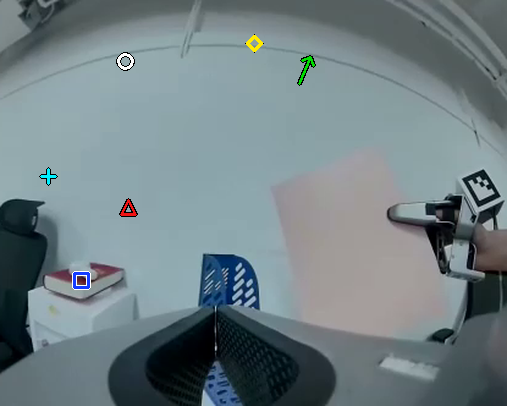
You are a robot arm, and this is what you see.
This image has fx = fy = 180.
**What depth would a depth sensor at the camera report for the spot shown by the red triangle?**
27.0 inches

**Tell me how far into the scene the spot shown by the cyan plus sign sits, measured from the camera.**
25.0 inches

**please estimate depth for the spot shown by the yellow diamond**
36.0 inches

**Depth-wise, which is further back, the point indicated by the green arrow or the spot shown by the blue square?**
the point indicated by the green arrow

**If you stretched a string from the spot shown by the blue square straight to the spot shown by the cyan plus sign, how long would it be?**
29.6 inches

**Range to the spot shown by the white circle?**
31.8 inches

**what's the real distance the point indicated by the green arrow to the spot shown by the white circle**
44.4 inches

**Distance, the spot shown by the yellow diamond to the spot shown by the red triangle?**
45.2 inches

